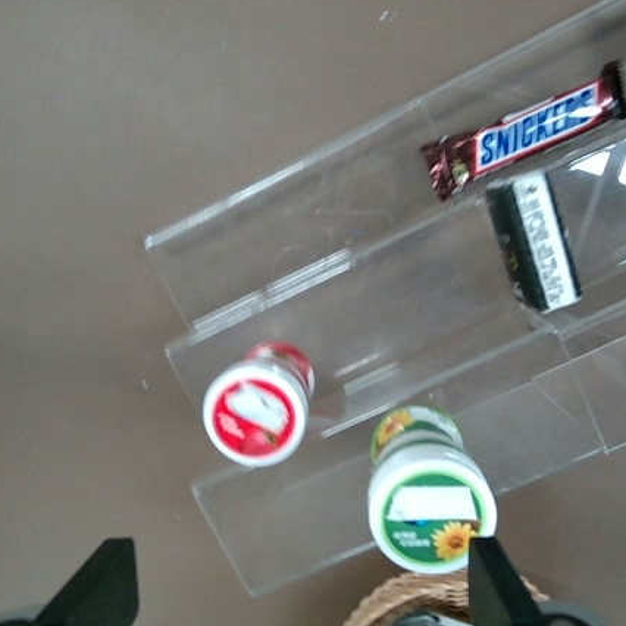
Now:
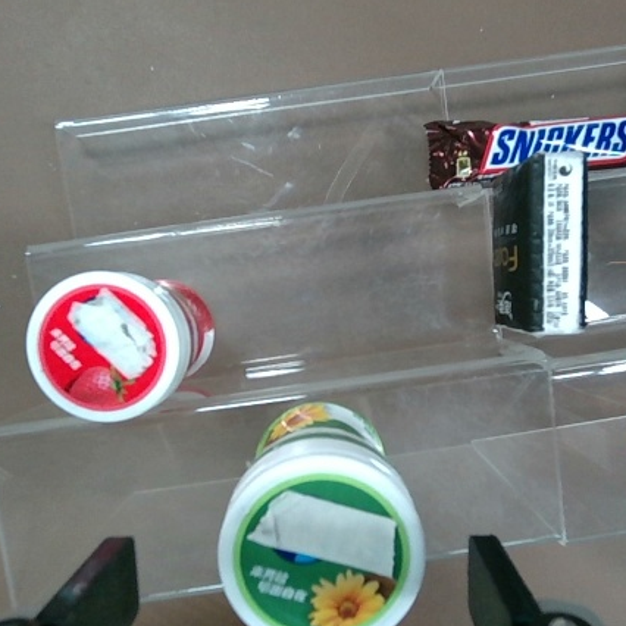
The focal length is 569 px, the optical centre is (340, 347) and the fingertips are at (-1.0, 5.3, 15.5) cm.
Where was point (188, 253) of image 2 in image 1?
[276, 318]
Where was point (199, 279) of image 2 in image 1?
[288, 333]
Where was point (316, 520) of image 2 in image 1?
[422, 499]
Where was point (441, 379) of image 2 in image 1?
[483, 366]
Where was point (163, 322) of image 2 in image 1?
[287, 391]
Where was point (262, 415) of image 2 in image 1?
[367, 426]
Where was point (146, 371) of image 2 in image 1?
[285, 426]
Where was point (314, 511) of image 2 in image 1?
[419, 494]
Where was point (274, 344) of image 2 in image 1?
[357, 361]
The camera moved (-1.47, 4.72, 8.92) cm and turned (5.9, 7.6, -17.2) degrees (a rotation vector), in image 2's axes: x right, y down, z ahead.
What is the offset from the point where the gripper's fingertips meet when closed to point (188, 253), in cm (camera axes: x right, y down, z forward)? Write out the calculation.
Match in image 1: (276, 318)
Lens distortion: small
With the camera's turn undone = (276, 318) rotated by (-5.9, -7.6, 17.2) degrees = (202, 346)
Disparity in y = 346 − 253 = 93 px
Pixels from centre = 346 − 347 = -1 px
Depth = (focal length × move down − pixels from centre × move ahead) ÷ disparity = (569 × 4.72 − (-1) × 8.92) ÷ 93 = (2685.68 − (-8.92)) ÷ 93 = 2694.6 ÷ 93 = 29.0 cm
Right of the camera = (x − centre x) × depth ÷ focal length = (188 − 340) × 29.0 ÷ 569 = -7.7 cm
Down from the camera = (y − centre y) × depth ÷ focal length = (253 − 347) × 29.0 ÷ 569 = -4.8 cm
Offset = (right, down, depth) − fingertips = (-7.7, -4.8, 29.0) − (-1.0, 5.3, 15.5) = (-6.7, -10.1, 13.5) cm
Is that point where the fingertips would close? no
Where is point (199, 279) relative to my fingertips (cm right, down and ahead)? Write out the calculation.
Match in image 1: (288, 333)
Lens distortion: small
With the camera's turn undone = (288, 333) rotated by (-5.9, -7.6, 17.2) degrees = (209, 365)
Disparity in y = 365 − 279 = 86 px
Pixels from centre = 365 − 347 = 18 px
Depth = (focal length × move down − pixels from centre × move ahead) ÷ disparity = (569 × 4.72 − 18 × 8.92) ÷ 86 = (2685.68 − 160.56) ÷ 86 = 2525.12 ÷ 86 = 29.4 cm
Right of the camera = (x − centre x) × depth ÷ focal length = (199 − 340) × 29.4 ÷ 569 = -7.3 cm
Down from the camera = (y − centre y) × depth ÷ focal length = (279 − 347) × 29.4 ÷ 569 = -3.5 cm
Offset = (right, down, depth) − fingertips = (-7.3, -3.5, 29.4) − (-1.0, 5.3, 15.5) = (-6.3, -8.8, 13.9) cm
Is that point where the fingertips would close? no
